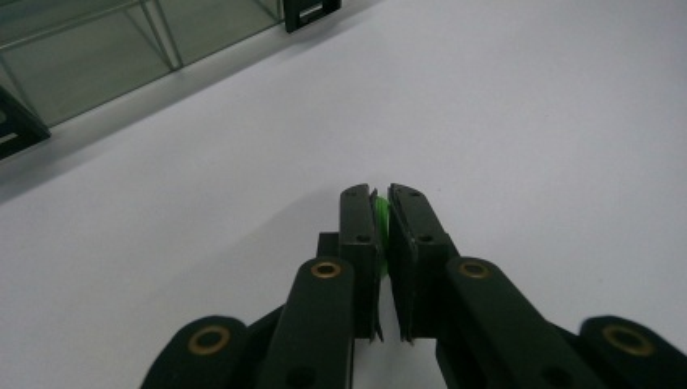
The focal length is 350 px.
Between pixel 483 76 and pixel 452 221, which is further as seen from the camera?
pixel 483 76

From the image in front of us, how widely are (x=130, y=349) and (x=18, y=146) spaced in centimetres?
7.1

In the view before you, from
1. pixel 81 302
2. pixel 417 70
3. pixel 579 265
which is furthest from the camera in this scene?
pixel 417 70

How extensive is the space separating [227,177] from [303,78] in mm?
51

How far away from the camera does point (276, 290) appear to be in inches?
4.05

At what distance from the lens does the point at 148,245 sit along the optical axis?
10.5 centimetres

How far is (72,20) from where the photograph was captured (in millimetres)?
93

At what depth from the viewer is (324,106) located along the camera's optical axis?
13.4 centimetres

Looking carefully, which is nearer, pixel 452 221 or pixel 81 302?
pixel 81 302

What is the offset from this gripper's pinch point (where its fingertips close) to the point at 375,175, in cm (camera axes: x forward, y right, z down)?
(1.0, 0.1, -1.4)

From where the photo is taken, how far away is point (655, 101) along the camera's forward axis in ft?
0.511

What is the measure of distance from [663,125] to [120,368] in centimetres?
21.7

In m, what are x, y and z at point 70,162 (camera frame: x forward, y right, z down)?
(0.114, -0.089, -0.010)

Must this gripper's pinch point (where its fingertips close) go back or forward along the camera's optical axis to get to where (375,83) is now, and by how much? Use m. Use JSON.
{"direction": "forward", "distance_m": 0.029}

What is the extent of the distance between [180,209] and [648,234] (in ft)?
0.531

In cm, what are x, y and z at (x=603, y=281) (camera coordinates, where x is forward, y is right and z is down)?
(11.6, 8.6, 2.9)

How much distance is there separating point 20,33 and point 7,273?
0.064 metres

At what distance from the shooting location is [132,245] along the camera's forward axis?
10.4 cm

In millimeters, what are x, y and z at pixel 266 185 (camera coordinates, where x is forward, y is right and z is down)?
(117, -26, -3)

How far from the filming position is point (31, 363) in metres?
0.089

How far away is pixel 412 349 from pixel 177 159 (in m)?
0.096

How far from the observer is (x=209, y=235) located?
0.108 meters

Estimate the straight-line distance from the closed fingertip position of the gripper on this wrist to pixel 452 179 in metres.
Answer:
0.035

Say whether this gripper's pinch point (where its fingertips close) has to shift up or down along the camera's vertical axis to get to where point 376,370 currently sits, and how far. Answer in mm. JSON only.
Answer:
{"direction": "down", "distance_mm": 41}

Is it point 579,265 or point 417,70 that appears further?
point 417,70

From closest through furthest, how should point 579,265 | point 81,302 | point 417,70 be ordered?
point 81,302, point 579,265, point 417,70

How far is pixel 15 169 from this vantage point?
0.110 meters
